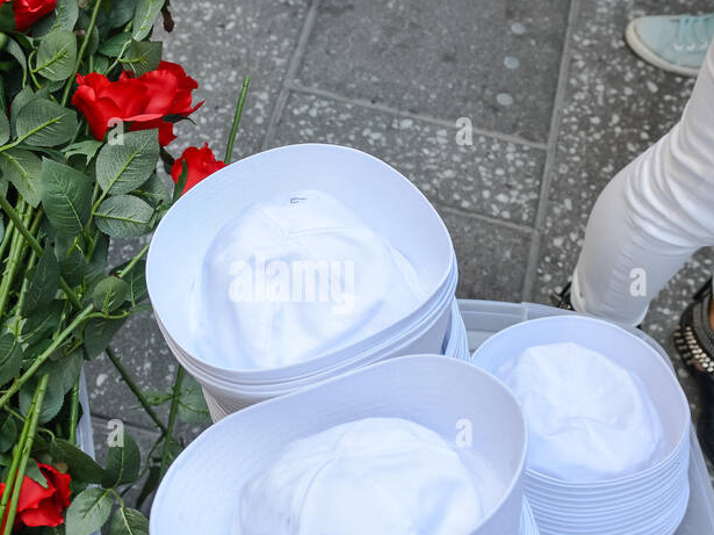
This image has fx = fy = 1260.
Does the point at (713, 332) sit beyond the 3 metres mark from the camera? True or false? False
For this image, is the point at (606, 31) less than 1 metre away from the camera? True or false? False
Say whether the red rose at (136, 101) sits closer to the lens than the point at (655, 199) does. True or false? True
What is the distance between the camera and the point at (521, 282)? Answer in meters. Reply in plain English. The camera is 1.63 metres from the point at (521, 282).
